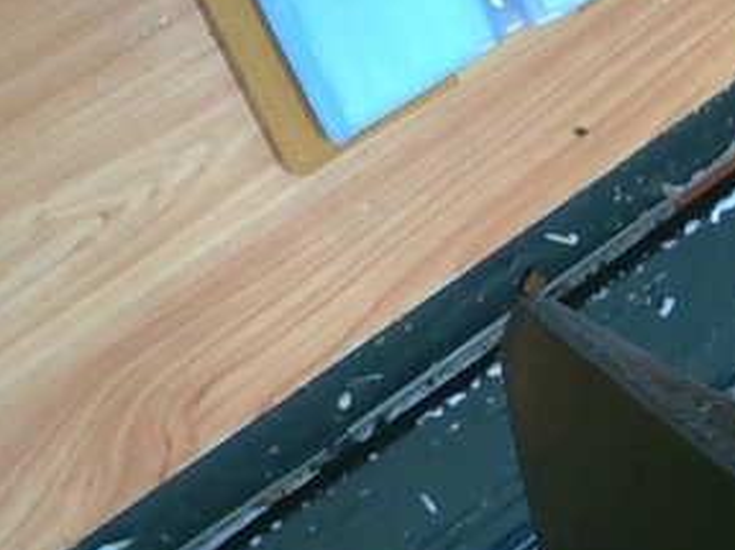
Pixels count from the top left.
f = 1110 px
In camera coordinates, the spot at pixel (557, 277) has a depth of 379 mm.
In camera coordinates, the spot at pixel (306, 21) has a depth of 298 mm.
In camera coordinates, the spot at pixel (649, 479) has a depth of 109 mm.
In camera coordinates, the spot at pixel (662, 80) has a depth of 367 mm.
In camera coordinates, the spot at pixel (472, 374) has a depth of 372 mm.
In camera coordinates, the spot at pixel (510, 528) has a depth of 393 mm.
